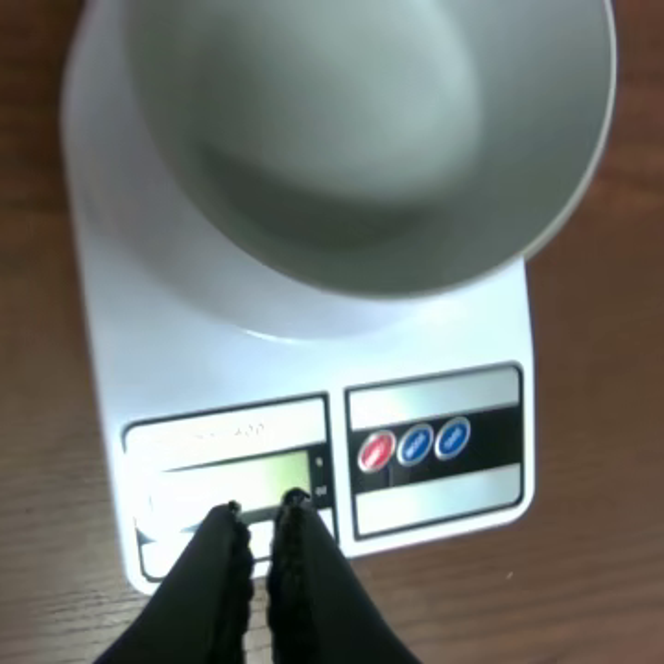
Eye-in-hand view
I need the approach-axis distance from the fingertips to the white scale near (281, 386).
A: 0.05 meters
B: 0.10 meters
B
